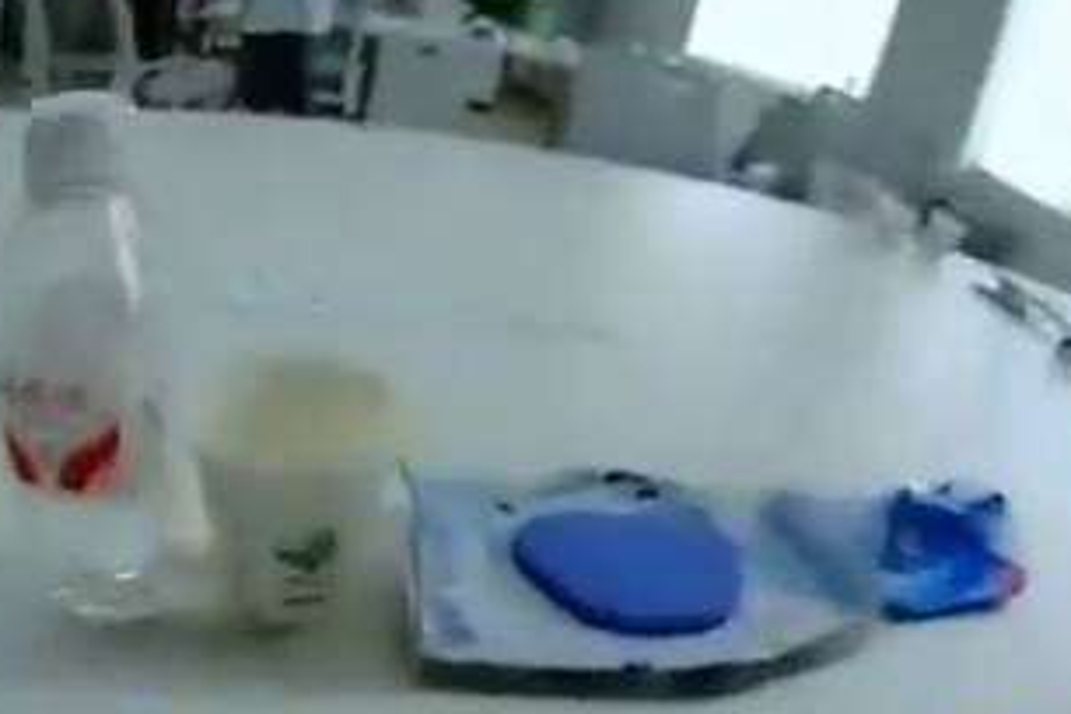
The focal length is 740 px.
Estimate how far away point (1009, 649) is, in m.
0.333
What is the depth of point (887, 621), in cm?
33.5
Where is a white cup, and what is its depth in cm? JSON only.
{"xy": [299, 449], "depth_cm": 22.2}
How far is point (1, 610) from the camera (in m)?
0.221
